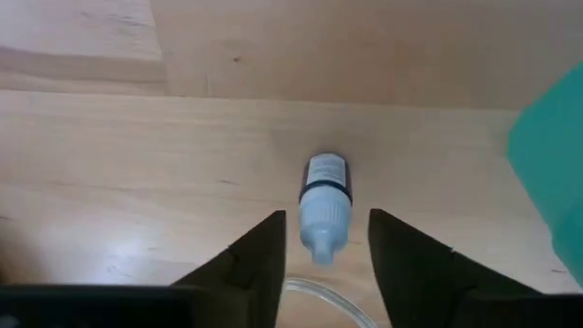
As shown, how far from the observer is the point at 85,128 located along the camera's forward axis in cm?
13.3

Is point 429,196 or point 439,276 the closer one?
point 439,276

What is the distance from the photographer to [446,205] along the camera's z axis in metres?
0.13

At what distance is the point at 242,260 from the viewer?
0.237 feet

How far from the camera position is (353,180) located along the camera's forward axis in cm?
13.1

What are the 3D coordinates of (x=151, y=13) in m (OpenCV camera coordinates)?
(-0.048, -0.052, 0.107)

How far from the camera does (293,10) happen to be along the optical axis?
10.2 centimetres

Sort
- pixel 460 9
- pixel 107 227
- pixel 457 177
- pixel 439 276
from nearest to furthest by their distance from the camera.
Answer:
pixel 439 276 < pixel 460 9 < pixel 457 177 < pixel 107 227

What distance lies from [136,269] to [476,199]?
7.00 inches

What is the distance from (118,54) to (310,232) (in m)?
0.10

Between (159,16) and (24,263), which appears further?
(24,263)

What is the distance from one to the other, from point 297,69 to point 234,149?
4.2cm

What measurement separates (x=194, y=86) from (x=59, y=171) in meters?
0.09

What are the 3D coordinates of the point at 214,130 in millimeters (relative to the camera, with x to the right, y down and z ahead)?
(-31, -13, 127)

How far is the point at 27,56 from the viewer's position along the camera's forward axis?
119 millimetres

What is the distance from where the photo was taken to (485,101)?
10.9cm

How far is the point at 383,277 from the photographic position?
90mm

